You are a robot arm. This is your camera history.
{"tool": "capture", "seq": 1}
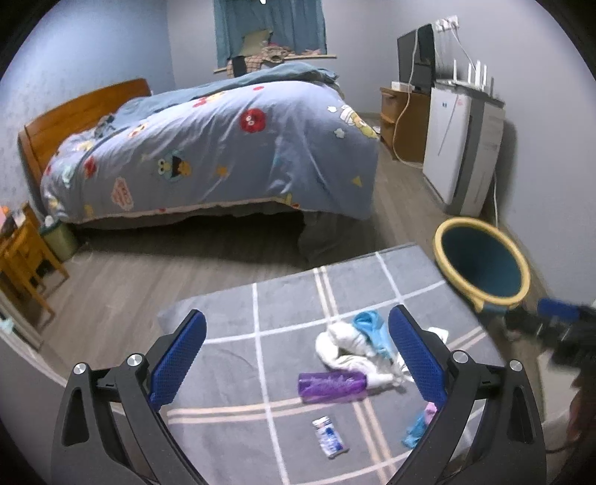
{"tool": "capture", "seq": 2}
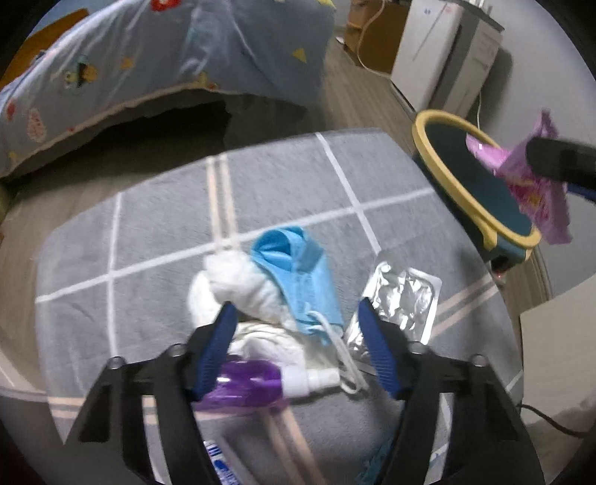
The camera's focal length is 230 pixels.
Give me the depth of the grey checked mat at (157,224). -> approximately 19.0 cm
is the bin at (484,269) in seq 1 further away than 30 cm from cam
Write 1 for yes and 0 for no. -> 1
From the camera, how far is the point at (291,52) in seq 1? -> approximately 219.0 cm
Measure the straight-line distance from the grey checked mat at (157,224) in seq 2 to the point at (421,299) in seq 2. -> approximately 24.5 cm
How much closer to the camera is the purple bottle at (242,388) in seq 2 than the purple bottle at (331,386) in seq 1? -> 13.2 cm
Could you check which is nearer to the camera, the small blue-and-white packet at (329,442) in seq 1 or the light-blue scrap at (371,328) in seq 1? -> the small blue-and-white packet
